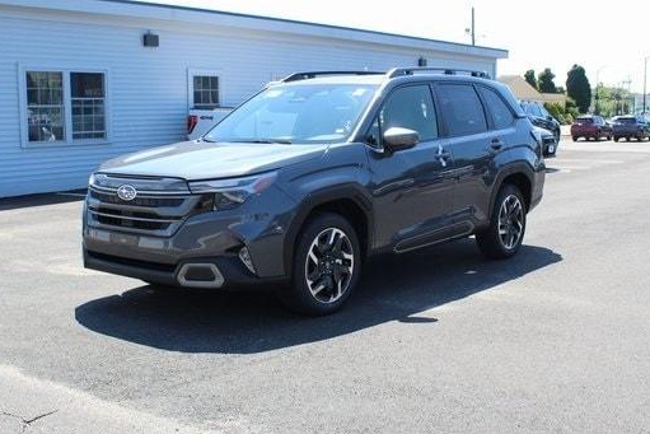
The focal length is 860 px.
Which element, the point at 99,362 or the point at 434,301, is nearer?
the point at 99,362

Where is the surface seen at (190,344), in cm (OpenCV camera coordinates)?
(-90, 85, 571)

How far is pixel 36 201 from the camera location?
15.1m

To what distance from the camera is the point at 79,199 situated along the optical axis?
15527mm

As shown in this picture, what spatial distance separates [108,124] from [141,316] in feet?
40.6

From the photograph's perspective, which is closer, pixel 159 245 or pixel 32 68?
pixel 159 245

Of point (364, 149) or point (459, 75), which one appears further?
point (459, 75)

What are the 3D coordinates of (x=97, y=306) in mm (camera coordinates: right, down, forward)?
(-1792, 701, 6755)

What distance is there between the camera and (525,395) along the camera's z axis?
4.73 metres

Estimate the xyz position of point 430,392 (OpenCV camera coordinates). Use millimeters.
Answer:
(587, 976, 4761)

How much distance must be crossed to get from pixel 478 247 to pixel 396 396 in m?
4.41

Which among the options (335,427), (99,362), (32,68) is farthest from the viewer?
(32,68)

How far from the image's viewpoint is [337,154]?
21.2 ft

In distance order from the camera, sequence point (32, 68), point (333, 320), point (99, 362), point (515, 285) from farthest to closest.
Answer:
point (32, 68)
point (515, 285)
point (333, 320)
point (99, 362)

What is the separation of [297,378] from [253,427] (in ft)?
2.48

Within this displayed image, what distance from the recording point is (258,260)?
19.2 feet

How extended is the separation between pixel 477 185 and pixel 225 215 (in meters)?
3.07

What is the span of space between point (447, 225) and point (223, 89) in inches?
559

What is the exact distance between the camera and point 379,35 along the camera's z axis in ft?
84.1

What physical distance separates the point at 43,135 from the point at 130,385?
42.9 ft

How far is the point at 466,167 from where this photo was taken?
7803mm

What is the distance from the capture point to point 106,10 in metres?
17.4

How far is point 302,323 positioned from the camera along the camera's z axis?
621 cm
